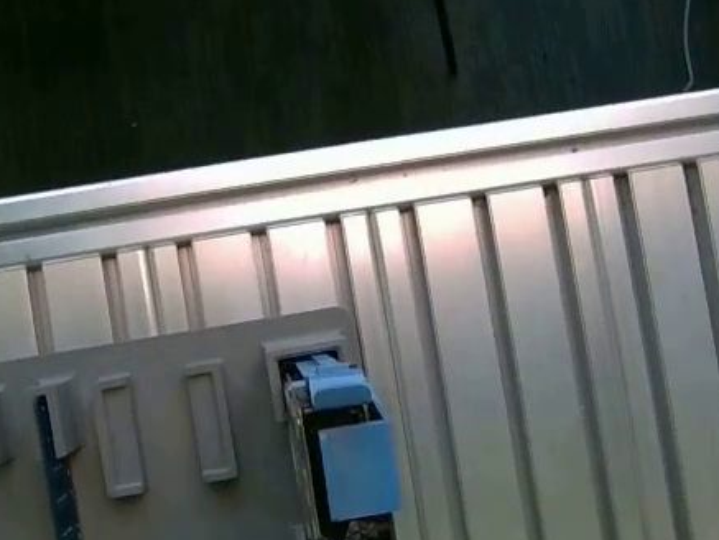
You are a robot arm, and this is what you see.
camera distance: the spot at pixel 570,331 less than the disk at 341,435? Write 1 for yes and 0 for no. 0
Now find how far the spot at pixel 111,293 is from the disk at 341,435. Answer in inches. The distance is about 7.7 inches.
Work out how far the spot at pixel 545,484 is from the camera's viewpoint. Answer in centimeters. The spot at pixel 545,484 sits about 34.9 centimeters away.
